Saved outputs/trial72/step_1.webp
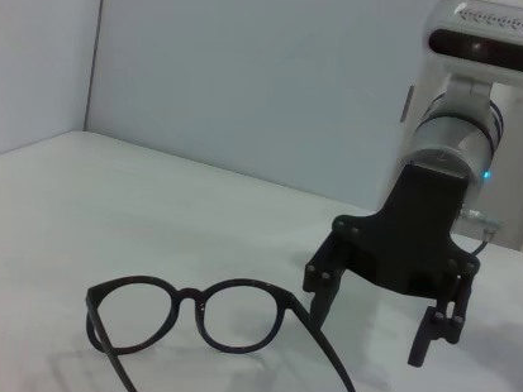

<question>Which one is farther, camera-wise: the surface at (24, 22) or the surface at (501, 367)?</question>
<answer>surface at (24, 22)</answer>
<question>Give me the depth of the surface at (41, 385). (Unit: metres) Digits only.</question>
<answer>0.447</answer>
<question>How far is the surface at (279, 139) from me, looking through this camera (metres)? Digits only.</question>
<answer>0.939</answer>
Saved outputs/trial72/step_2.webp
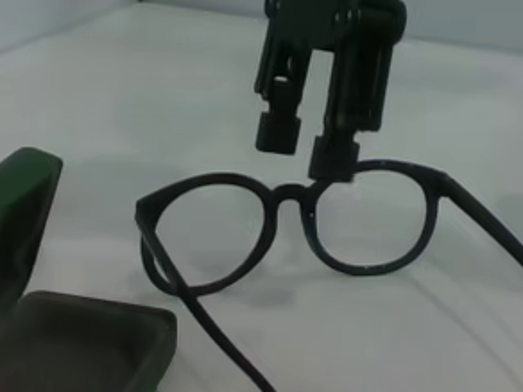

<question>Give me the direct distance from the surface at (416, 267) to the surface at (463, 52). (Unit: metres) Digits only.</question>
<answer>0.387</answer>
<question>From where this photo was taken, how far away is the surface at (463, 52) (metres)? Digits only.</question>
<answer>0.856</answer>
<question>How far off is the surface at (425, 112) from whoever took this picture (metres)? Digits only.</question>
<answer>0.720</answer>
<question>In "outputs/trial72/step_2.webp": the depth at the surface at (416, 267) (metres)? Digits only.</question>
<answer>0.508</answer>
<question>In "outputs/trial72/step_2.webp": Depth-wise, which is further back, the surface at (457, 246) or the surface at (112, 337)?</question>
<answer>surface at (457, 246)</answer>
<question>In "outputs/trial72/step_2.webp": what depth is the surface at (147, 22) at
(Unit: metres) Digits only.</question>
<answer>0.906</answer>
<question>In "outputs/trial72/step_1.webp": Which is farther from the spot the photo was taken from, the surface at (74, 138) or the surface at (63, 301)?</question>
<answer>surface at (74, 138)</answer>
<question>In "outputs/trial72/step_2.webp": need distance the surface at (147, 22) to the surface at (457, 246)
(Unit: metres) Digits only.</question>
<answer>0.452</answer>
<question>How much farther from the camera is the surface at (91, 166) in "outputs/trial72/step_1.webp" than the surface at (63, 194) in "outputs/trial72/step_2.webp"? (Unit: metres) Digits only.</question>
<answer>0.300</answer>
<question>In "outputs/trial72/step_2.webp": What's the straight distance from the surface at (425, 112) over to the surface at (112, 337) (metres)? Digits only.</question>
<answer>0.368</answer>
